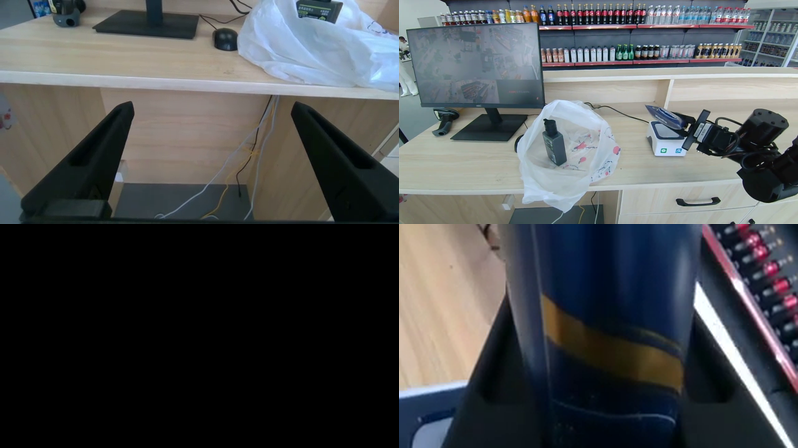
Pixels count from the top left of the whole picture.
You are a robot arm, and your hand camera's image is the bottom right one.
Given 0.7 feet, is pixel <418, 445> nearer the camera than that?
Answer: yes
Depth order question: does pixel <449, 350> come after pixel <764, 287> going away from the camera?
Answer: no
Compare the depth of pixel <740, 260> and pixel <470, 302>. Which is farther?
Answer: pixel <740, 260>
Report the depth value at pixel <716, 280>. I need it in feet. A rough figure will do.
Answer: 7
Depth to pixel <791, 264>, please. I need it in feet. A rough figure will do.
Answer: 6
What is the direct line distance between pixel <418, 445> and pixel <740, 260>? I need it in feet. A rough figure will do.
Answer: 6
